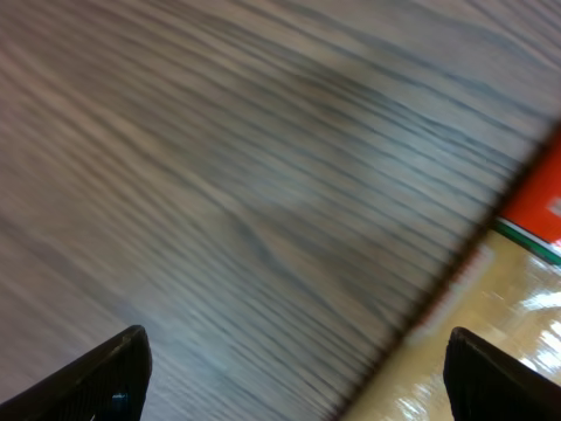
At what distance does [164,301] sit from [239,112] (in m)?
0.094

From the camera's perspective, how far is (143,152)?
172 millimetres

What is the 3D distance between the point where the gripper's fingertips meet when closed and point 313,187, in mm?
83

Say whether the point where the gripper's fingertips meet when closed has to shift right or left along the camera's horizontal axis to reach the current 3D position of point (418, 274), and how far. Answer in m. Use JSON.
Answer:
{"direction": "right", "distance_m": 0.057}

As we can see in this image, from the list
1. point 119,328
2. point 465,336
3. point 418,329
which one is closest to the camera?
point 465,336

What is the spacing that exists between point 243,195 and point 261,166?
0.050 feet

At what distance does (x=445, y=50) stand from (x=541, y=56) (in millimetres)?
37

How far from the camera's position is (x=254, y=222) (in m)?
0.170

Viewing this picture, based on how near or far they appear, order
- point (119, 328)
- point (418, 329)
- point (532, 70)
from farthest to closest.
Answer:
point (119, 328) > point (418, 329) > point (532, 70)

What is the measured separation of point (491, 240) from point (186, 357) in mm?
149

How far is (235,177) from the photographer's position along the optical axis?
6.61 inches

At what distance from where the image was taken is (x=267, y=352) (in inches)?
7.03

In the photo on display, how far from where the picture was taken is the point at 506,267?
157mm

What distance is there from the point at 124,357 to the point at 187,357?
0.109 m

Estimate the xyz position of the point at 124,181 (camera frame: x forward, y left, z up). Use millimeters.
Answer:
(175, 71, 13)

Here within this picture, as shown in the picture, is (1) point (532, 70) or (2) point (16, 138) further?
(2) point (16, 138)

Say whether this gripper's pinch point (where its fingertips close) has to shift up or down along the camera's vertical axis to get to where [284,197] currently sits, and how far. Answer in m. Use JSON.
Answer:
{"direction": "up", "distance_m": 0.040}

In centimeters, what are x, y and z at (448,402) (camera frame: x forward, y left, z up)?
(17.0, -7.7, -8.8)

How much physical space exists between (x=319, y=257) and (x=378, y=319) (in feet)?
0.127

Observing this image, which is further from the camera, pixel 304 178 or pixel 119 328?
pixel 119 328

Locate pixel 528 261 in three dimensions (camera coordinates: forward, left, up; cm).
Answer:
(15.5, -10.5, -2.2)

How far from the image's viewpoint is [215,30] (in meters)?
0.160

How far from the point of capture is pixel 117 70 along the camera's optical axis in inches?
6.61

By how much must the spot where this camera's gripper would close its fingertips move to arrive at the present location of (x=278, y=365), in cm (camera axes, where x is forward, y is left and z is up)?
(8.4, 0.4, -3.9)

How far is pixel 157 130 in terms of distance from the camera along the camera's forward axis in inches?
6.67

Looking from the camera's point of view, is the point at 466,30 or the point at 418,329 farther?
the point at 418,329

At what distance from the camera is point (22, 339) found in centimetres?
19.6
